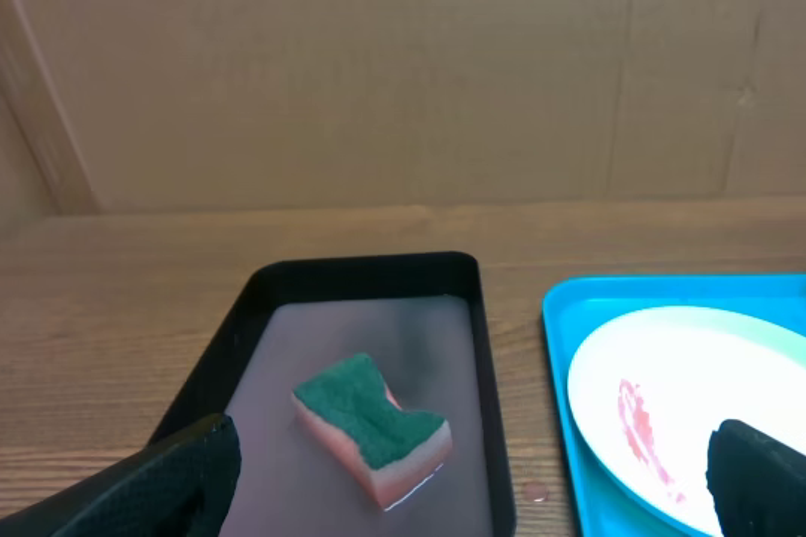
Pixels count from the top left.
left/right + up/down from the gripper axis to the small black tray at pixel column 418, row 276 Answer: 4.8 cm to the left and 11.6 cm down
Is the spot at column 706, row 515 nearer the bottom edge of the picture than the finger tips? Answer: yes
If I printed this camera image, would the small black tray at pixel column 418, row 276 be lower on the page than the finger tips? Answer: no
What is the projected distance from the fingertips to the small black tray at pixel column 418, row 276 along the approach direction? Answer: approximately 30.0 cm
